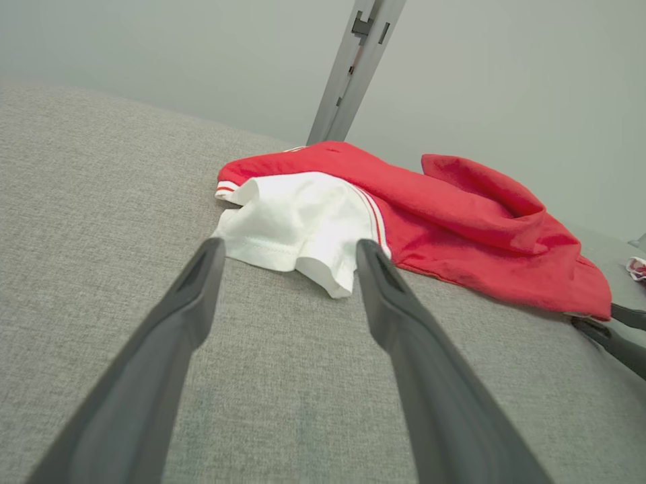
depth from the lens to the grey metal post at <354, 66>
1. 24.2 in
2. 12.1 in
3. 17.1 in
1.
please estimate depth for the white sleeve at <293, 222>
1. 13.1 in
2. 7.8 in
2.
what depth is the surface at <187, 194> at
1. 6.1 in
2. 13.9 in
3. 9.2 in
3.
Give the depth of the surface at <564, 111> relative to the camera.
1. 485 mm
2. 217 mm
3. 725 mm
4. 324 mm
3.
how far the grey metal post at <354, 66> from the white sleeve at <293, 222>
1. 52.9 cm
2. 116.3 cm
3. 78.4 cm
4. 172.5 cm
1.
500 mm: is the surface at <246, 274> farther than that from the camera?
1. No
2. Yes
1.
